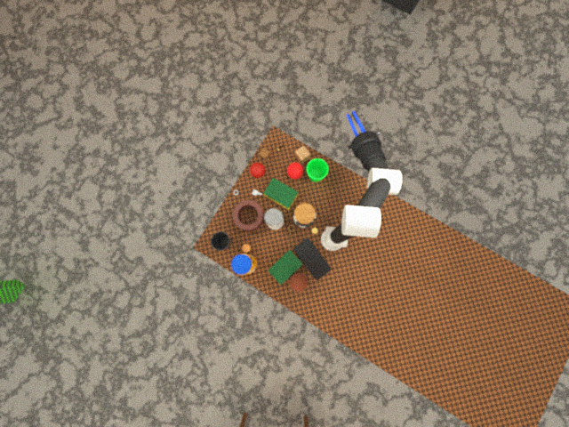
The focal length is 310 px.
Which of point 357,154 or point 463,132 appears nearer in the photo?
point 357,154

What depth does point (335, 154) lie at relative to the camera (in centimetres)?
219.6

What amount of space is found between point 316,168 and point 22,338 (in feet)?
7.492

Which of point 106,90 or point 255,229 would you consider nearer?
point 255,229

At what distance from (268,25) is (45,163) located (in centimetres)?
195.8

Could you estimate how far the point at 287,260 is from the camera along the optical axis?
3.752 feet

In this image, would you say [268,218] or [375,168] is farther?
[268,218]

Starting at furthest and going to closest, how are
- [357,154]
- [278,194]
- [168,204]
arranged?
1. [168,204]
2. [278,194]
3. [357,154]

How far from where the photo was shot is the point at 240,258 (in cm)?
103.5

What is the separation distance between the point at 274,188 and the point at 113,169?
160.5cm

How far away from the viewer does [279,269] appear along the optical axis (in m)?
1.139

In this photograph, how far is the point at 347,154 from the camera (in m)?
2.193

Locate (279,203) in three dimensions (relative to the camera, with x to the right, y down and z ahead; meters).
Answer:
(-0.019, -0.039, 1.171)

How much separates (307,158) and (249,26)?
1.730 metres

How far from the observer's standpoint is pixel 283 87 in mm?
2290

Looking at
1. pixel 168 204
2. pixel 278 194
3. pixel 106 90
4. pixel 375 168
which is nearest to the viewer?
pixel 375 168

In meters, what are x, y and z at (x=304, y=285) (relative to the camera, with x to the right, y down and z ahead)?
(0.072, 0.256, 1.099)

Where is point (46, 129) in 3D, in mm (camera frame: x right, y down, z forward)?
(-1770, -625, 2288)

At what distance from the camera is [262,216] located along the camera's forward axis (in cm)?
115.4

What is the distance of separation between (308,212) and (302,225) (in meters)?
0.055

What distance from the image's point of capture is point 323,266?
1.158 meters

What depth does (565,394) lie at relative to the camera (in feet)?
6.255

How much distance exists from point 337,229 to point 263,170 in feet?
1.481
